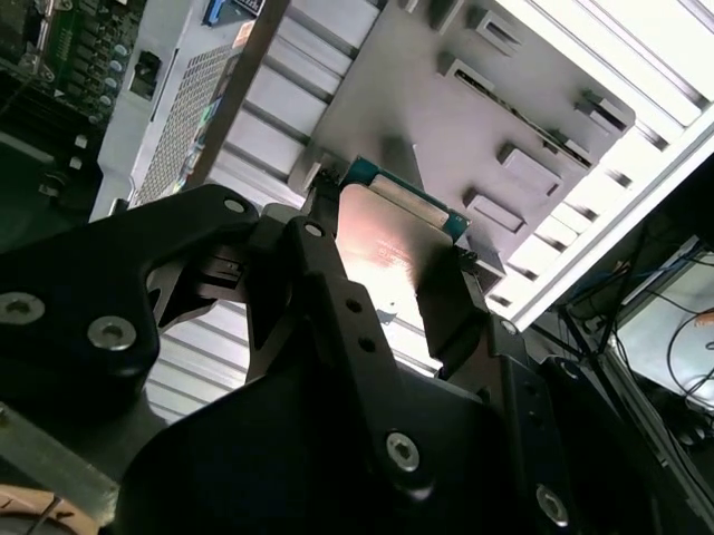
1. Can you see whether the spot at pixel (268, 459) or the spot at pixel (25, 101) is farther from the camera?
the spot at pixel (25, 101)
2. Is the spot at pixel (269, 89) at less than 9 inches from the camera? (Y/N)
N
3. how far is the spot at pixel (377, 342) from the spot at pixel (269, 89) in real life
12.8 inches
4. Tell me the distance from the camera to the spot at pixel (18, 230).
11.4 inches
